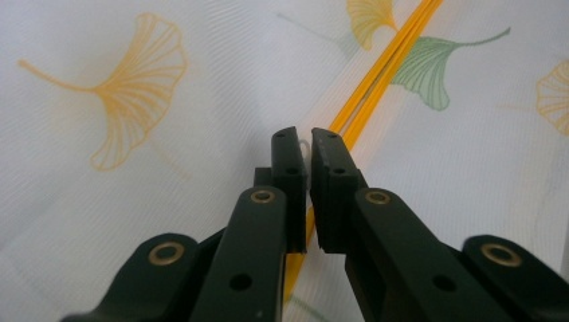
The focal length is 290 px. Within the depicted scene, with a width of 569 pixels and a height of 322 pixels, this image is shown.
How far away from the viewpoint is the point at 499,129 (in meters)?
0.138

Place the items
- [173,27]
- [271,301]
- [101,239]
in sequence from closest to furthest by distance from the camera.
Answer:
1. [271,301]
2. [101,239]
3. [173,27]

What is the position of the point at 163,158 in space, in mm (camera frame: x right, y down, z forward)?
(-43, -1, 104)

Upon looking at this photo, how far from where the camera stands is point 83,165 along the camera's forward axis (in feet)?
0.322

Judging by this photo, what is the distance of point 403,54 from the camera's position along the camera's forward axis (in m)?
0.144

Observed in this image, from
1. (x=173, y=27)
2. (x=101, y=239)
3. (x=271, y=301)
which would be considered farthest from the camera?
(x=173, y=27)

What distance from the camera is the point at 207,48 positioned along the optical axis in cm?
12.2

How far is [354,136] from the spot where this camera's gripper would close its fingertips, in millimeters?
26

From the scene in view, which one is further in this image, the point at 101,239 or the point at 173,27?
the point at 173,27

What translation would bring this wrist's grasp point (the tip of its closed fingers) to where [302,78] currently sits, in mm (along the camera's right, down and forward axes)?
(3, -31, 18)

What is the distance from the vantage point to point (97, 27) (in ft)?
0.378

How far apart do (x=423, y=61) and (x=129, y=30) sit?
13.5 cm

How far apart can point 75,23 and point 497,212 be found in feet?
0.620

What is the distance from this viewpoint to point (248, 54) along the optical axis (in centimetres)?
12.5

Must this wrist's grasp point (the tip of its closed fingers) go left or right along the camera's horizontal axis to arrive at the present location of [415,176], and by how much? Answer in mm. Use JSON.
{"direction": "right", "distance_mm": 50}

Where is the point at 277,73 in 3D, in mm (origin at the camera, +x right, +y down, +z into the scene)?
(-3, -38, 124)

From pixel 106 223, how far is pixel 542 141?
0.192 meters

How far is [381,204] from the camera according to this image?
2.72 inches

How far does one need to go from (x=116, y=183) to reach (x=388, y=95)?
11.7 cm

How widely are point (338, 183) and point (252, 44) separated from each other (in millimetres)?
80

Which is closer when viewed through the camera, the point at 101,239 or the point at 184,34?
the point at 101,239

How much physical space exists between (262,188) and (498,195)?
0.366 ft

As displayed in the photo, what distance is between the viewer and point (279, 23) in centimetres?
13.3

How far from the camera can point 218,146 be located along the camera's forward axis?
10.9cm

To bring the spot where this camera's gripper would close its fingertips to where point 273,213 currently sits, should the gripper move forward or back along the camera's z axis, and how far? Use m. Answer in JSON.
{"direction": "back", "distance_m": 0.042}

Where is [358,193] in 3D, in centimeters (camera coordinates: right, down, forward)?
(1.9, 0.8, 7.3)

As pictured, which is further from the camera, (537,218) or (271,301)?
(537,218)
